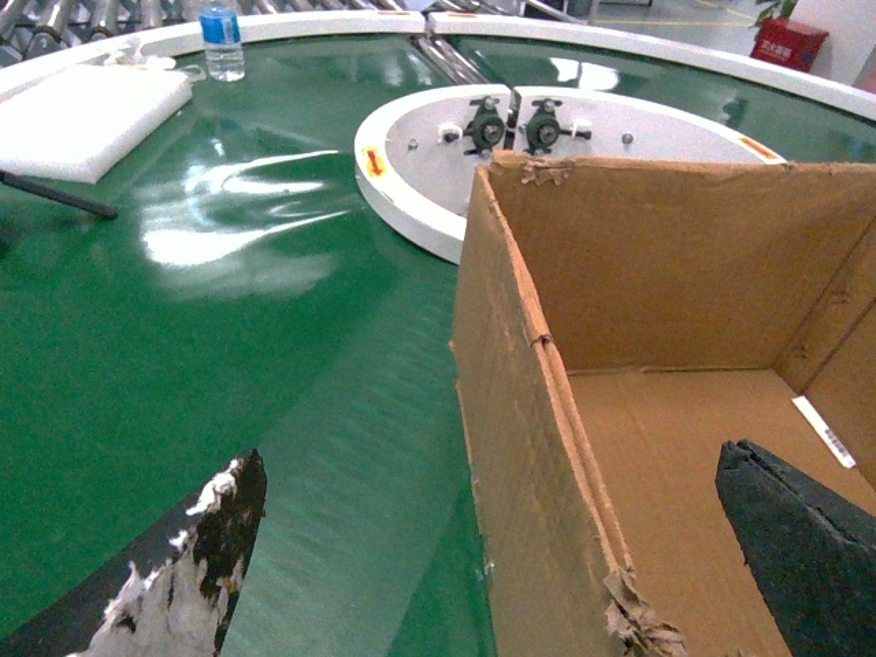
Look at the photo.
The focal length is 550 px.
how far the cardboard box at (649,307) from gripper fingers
14.7 in

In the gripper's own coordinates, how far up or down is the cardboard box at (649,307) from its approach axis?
down by 5.1 in

